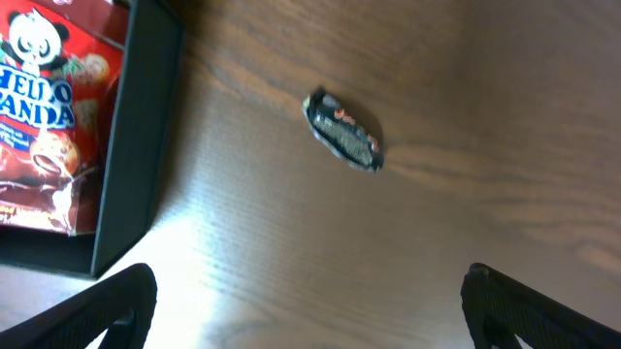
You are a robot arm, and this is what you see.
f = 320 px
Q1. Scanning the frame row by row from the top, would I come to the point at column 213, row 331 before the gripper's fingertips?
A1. No.

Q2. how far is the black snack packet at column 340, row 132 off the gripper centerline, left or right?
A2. Right by 0.025m.

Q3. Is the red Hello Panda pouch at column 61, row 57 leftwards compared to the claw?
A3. Yes.

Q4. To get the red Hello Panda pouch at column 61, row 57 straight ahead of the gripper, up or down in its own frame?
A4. Up.

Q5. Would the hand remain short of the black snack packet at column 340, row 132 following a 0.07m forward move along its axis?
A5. Yes.

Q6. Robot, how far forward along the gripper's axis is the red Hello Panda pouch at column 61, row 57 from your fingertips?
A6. 0.106m.

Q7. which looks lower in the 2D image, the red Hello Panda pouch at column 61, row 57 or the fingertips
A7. The fingertips.

